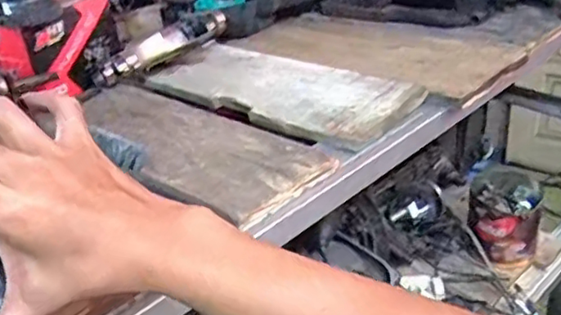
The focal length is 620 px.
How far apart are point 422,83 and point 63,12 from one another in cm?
48.5

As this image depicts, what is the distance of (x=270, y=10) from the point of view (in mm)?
1048

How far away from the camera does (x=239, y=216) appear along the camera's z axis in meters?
0.585

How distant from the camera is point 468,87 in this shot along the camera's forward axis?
2.480ft

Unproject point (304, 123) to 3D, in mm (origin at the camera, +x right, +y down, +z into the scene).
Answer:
(28, -39, 725)

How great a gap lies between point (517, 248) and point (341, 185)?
748 mm

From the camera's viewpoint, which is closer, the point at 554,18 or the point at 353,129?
the point at 353,129

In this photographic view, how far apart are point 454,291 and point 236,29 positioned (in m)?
0.666

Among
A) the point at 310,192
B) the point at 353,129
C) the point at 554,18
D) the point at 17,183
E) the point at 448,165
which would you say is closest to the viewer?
the point at 17,183

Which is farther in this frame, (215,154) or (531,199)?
(531,199)

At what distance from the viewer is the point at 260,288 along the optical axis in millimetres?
331

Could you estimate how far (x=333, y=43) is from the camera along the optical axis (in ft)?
3.108

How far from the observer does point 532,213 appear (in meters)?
1.228

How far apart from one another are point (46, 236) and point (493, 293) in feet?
3.555

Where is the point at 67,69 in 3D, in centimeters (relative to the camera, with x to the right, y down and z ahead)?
(-29.3, -12.0, 85.5)

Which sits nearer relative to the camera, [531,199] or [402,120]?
[402,120]

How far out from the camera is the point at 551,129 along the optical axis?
2.203 metres

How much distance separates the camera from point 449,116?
2.490 ft

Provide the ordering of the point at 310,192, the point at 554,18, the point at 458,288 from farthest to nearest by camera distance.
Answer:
the point at 458,288
the point at 554,18
the point at 310,192

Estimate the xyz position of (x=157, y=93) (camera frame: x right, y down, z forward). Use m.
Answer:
(-0.171, -0.089, 0.866)

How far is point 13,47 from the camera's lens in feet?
2.682

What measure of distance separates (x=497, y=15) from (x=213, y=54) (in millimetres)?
432

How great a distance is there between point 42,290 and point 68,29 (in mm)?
588
